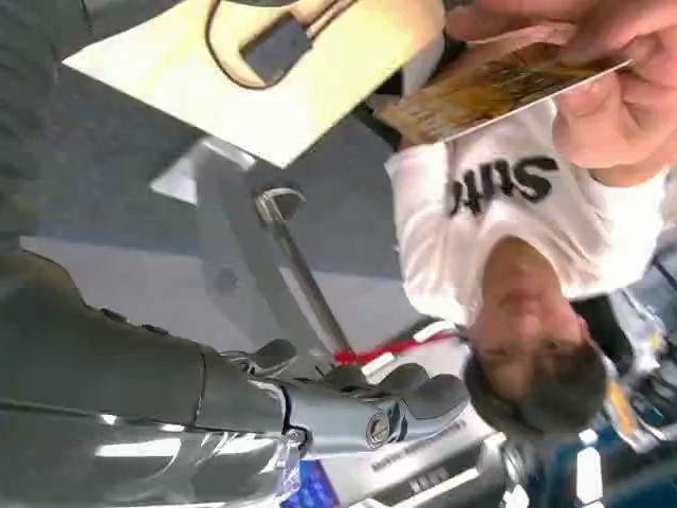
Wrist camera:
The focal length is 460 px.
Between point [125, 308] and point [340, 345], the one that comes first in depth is point [340, 345].
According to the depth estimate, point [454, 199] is 776 mm from the camera.
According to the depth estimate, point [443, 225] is 775 mm from the camera.
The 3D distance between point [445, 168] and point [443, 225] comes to 97 mm.
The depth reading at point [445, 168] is 775 mm.
